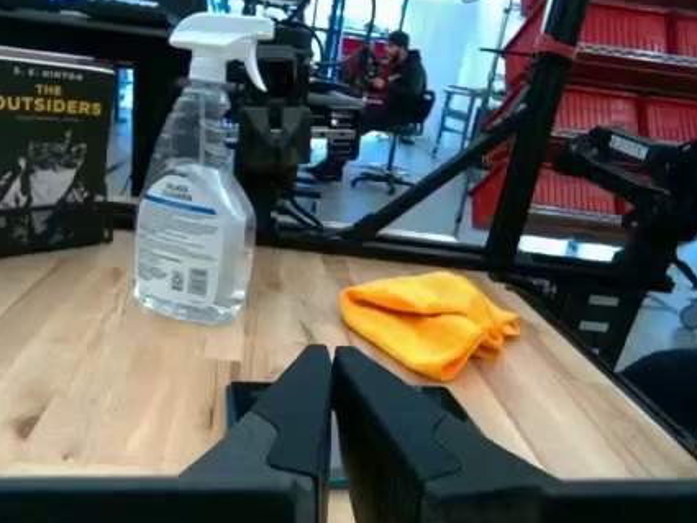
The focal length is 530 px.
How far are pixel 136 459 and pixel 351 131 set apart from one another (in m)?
0.406

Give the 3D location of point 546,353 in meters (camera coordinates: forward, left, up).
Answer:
(0.581, -0.206, -0.097)

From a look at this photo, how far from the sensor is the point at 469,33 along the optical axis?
427.4 cm

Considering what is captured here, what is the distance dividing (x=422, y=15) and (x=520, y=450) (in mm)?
4271

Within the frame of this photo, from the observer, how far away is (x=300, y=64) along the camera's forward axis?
0.560m

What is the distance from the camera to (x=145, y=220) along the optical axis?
455 mm

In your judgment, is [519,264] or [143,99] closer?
[519,264]

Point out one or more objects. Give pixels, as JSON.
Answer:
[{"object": "clear spray bottle", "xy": [195, 174]}]

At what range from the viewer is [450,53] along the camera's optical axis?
4277 mm

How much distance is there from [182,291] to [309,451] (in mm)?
433

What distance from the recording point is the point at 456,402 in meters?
0.446

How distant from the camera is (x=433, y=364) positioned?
1.587 ft

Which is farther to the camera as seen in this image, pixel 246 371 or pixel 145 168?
pixel 145 168

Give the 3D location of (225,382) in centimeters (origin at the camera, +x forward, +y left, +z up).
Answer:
(41.3, 9.9, -9.7)

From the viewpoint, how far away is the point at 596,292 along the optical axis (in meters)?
0.837

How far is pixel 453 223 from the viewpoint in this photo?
290.8 cm

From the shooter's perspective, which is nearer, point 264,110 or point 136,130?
point 264,110

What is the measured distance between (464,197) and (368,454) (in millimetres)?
2913
